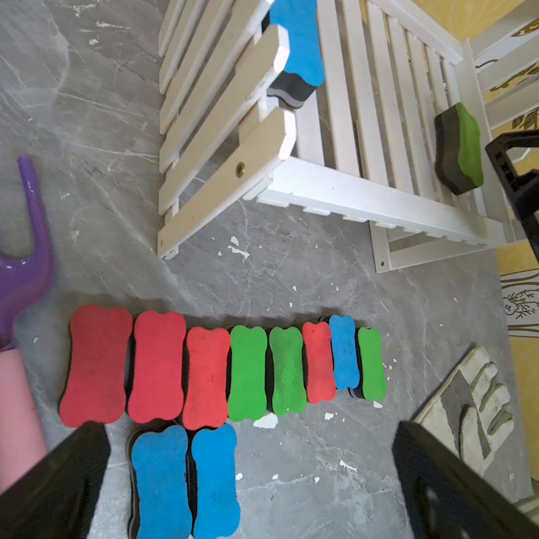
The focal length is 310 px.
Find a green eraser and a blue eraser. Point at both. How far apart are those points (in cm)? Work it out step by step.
Green eraser: pixel (459, 145), depth ≈ 25.0 cm
Blue eraser: pixel (218, 509), depth ≈ 22.5 cm
Difference in the image plane ≈ 32.5 cm
Depth difference = 25.0 − 22.5 = 2.5 cm
Straight-line distance = √(difference in the image plane² + depth difference²) = √(32.5² + 2.5²) = 32.6 cm
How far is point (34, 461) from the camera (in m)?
0.176
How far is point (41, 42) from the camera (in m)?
0.242
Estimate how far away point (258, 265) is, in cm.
30.7
